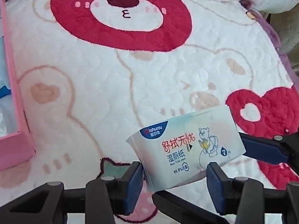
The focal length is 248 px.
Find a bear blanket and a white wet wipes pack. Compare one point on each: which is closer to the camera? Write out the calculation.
Bear blanket: at (105, 78), depth ≈ 30.2 cm
White wet wipes pack: at (188, 151), depth ≈ 16.5 cm
Comparison: 16.5 < 30.2
Answer: white wet wipes pack
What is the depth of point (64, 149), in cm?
25.4
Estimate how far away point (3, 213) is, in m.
0.061
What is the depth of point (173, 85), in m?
0.340
